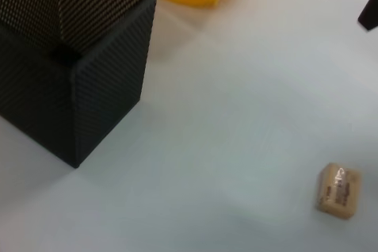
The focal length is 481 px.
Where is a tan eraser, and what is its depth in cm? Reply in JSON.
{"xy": [339, 190], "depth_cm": 32.0}
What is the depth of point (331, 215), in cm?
31.7
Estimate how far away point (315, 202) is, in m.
0.320
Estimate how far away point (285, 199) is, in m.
0.317
